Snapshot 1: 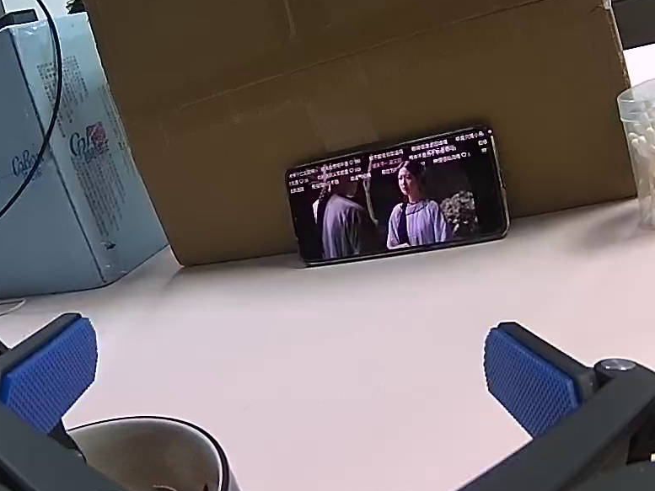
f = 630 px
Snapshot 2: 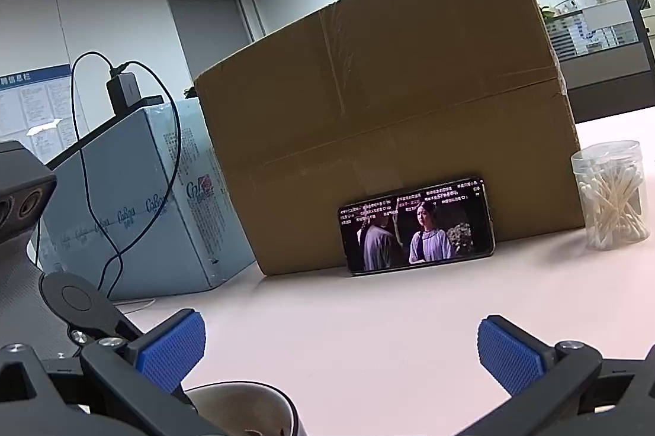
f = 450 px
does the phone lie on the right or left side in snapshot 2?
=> Right.
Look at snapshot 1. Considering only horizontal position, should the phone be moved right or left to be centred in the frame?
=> Left.
